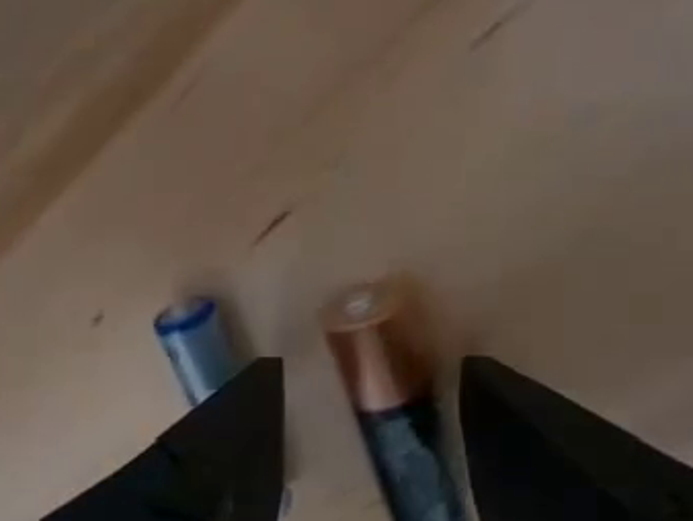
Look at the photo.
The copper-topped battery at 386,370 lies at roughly 10.5 centimetres from the camera.
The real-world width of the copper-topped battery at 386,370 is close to 1.3 centimetres.
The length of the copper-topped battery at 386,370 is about 2.0 centimetres.
